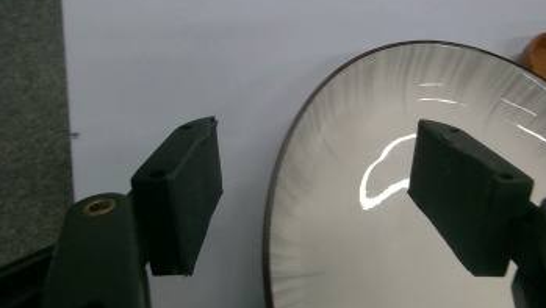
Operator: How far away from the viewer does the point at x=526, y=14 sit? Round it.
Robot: Depth: 0.22m.
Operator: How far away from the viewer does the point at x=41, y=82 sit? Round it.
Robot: Depth: 0.64m.
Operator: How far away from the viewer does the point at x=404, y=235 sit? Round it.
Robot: Depth: 0.14m.
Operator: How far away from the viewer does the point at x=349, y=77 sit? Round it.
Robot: Depth: 0.13m.
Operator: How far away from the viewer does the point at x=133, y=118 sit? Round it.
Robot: Depth: 0.14m.
